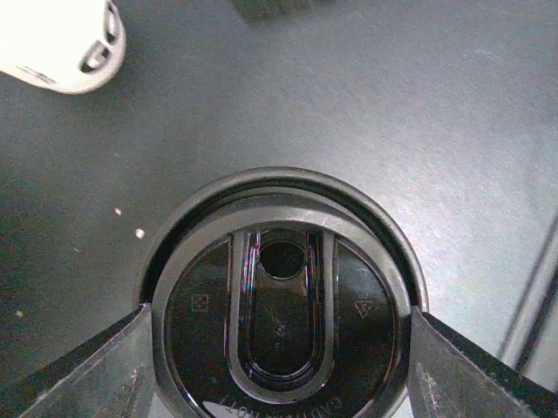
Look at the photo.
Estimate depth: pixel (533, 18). Pixel (533, 18) sits about 8.2 inches away.
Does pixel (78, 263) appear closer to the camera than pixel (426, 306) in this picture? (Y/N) N
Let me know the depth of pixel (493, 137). About 8.1 inches from the camera.
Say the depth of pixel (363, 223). It's about 3.9 inches away.
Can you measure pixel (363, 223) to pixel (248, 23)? It's about 6.2 inches.
